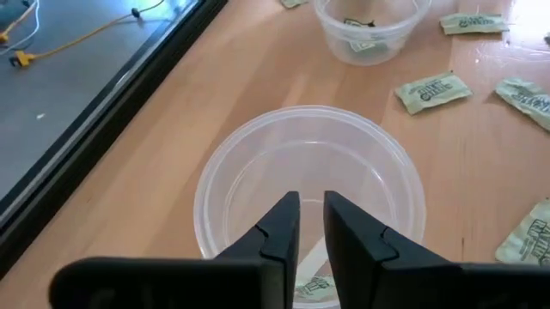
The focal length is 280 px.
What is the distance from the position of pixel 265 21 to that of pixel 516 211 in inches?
12.72

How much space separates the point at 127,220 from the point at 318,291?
163 mm

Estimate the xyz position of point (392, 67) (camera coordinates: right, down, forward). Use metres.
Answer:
(0.117, -0.092, 0.283)

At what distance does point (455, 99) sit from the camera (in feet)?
0.825

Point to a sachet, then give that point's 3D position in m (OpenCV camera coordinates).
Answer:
(314, 281), at (0.024, 0.083, 0.185)

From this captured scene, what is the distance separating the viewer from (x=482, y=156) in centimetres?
21.9

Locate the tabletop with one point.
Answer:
[129, 163]

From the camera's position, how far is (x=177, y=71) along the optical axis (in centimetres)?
32.2

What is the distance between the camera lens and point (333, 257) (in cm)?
9.0

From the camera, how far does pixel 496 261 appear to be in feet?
0.591

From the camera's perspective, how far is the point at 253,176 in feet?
0.577

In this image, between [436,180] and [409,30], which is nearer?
[436,180]

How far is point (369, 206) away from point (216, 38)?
28.8 centimetres

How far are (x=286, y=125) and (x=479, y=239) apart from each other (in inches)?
6.07

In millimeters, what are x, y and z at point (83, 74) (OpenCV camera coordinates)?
(-1234, -529, 1754)

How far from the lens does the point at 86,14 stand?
2153mm

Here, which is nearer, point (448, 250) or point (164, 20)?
point (448, 250)

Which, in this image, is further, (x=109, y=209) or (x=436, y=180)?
(x=109, y=209)

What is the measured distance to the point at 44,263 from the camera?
0.219 metres
